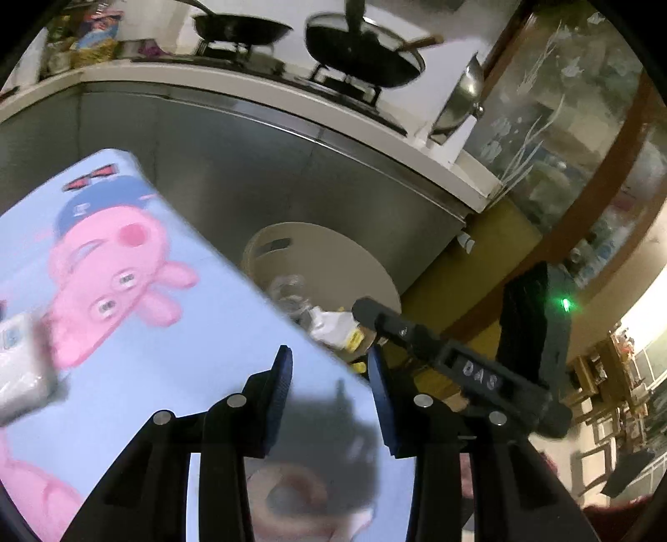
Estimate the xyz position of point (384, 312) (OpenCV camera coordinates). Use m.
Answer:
(0.037, 0.018, 0.175)

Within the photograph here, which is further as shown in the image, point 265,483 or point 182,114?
point 182,114

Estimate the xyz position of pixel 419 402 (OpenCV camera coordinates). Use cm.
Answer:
(3.0, 3.9, 7.6)

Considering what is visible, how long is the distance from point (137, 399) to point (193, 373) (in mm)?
53

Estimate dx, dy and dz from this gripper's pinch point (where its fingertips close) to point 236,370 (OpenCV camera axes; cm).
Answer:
(-7.6, 3.3, 6.0)

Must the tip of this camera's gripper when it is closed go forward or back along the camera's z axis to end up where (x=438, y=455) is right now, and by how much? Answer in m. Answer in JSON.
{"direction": "back", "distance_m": 0.078}

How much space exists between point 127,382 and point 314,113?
1.564 ft

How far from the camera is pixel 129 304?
0.172 metres

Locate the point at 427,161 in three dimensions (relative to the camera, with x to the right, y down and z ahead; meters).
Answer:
(0.185, -0.240, 0.423)

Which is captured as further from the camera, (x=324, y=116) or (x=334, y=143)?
(x=334, y=143)

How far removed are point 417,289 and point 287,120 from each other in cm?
51.9

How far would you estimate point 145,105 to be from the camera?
0.366m

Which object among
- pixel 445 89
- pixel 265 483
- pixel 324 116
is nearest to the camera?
pixel 265 483

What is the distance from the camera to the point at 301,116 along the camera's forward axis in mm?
406

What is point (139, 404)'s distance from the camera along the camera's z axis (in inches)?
5.36

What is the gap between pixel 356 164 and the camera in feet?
1.512

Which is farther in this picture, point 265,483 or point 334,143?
point 334,143

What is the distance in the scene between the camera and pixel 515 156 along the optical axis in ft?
1.359

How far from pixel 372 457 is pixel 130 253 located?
30.1cm

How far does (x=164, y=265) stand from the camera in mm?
208

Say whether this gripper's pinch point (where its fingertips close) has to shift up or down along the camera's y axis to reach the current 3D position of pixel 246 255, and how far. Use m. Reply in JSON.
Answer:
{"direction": "up", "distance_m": 0.071}

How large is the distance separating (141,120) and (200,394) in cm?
64.4

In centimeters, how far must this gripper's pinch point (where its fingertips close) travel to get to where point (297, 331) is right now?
10.6

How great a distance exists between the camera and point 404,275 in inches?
25.28

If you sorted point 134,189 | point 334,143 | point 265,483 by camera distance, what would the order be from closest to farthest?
point 265,483 → point 134,189 → point 334,143

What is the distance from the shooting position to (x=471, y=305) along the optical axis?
45.3 cm

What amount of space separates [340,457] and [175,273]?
0.729 feet
